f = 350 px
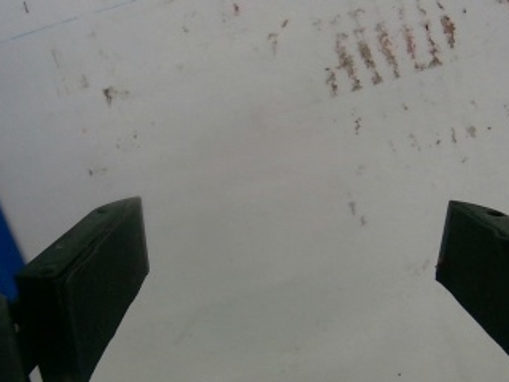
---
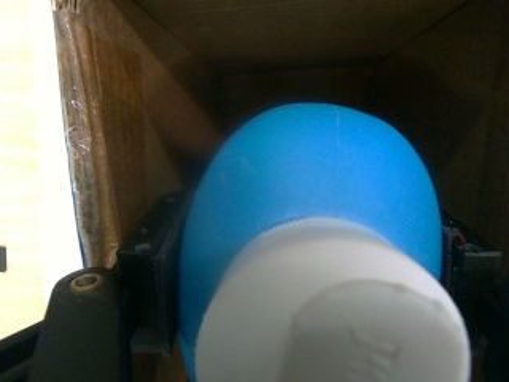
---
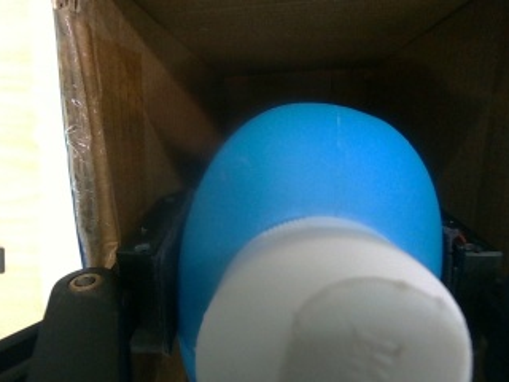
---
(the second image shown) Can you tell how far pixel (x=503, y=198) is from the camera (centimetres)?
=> 7.6cm.
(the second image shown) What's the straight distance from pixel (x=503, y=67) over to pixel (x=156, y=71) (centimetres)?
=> 8.9cm.
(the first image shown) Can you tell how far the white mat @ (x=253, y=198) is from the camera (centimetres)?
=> 19.1cm.
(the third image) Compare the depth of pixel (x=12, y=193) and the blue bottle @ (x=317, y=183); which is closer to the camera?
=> The blue bottle @ (x=317, y=183).
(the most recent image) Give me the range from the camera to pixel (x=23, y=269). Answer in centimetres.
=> 27.8cm.
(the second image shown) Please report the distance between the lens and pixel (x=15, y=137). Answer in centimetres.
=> 26.1cm.
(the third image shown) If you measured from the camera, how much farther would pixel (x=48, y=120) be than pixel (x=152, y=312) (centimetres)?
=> 18.4cm.
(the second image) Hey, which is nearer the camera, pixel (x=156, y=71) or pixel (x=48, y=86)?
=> Pixel (x=156, y=71).
